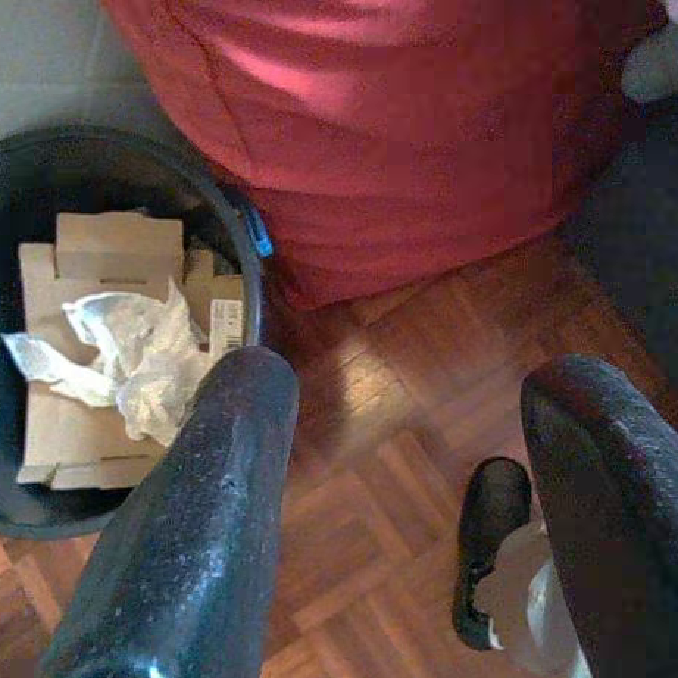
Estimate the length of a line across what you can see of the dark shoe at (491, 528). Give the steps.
True size ≈ 20.0 cm
Endpoints: (466, 645), (507, 458)
Size in the image = √((507 − 466)² + (645 − 458)²) = 191 px
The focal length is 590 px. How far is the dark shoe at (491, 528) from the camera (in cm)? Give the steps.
Depth = focal length × true size / size in the image = 590 × 20.0 / 191 = 61.8 cm
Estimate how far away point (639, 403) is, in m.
0.080
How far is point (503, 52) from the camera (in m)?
0.406
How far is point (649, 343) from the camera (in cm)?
62.9
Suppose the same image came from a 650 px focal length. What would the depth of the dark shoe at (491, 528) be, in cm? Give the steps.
Depth = focal length × true size / size in the image = 650 × 20.0 / 191 = 68.1 cm
